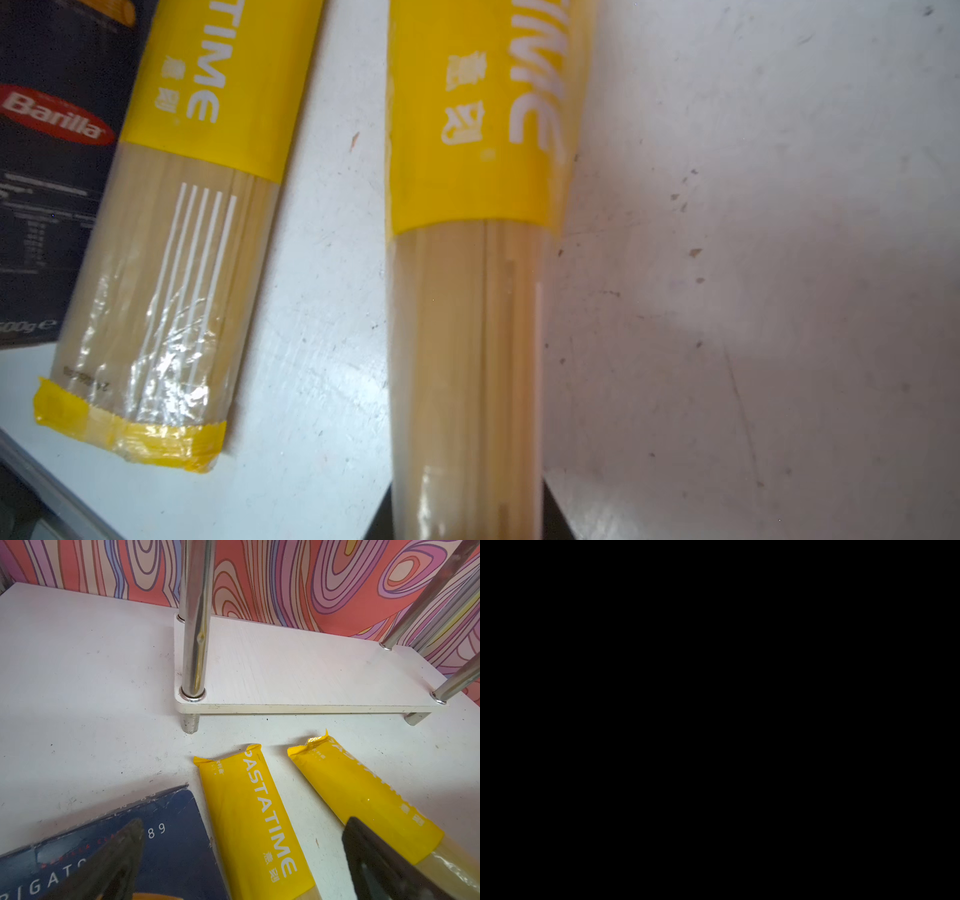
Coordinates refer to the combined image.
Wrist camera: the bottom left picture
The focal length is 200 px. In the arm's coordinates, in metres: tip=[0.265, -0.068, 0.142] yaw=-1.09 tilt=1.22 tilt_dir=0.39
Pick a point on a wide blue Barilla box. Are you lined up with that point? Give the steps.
Wide blue Barilla box: at (170, 851)
Spot straight below the gripper: (215, 861)
Error right in the picture ≈ -0.031 m
Error up in the picture ≈ 0.005 m
Picture right, in the arm's axes = (cos(yaw), sin(yaw)) = (cos(-1.09), sin(-1.09)) = (0.462, -0.887)
Picture up, in the arm's axes = (-sin(yaw), cos(yaw)) = (0.887, 0.462)
Move = error right × picture right + error up × picture up = -0.031 × (0.462, -0.887) + 0.005 × (0.887, 0.462) = (-0.010, 0.030) m
New position = tip + move = (0.265, -0.068) + (-0.010, 0.030) = (0.255, -0.038) m
Distance to move = √((-0.010)² + 0.030²) = 0.032 m
Lined up (within 0.02 m)? 0.032 ≥ 0.02, so no
